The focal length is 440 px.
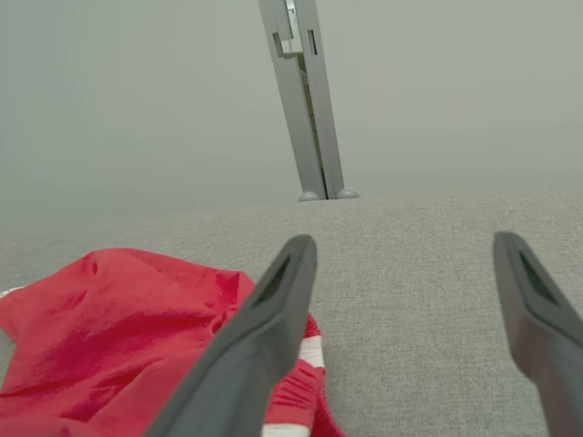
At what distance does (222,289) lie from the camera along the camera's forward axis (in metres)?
0.303

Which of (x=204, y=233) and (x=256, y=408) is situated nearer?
(x=256, y=408)

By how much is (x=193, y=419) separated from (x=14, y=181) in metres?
0.994

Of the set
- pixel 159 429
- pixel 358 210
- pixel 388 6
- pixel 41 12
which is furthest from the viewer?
pixel 41 12

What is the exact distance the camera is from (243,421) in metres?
0.072

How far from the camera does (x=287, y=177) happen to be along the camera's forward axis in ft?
2.591

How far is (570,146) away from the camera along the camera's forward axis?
637 millimetres

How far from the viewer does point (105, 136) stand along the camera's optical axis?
2.734ft

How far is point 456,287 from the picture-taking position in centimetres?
28.8

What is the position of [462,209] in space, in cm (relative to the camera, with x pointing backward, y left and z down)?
(-38.5, -15.5, -0.8)

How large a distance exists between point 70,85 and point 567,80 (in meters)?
0.790

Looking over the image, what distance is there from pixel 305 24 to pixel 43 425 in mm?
592

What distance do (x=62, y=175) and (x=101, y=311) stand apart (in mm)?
705

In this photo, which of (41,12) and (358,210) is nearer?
(358,210)

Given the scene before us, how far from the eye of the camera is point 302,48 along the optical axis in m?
0.675

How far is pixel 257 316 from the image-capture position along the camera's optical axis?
86 millimetres

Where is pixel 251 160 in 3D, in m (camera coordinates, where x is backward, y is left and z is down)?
(-0.789, 0.064, -0.099)

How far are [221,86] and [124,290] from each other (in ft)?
1.708

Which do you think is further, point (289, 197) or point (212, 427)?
point (289, 197)

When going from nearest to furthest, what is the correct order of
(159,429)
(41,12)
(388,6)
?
(159,429) → (388,6) → (41,12)

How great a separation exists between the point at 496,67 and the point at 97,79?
0.631 meters

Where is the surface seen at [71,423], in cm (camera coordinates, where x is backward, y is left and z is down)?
(-21.3, 9.3, 8.9)

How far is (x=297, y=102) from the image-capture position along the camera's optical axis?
0.722 metres
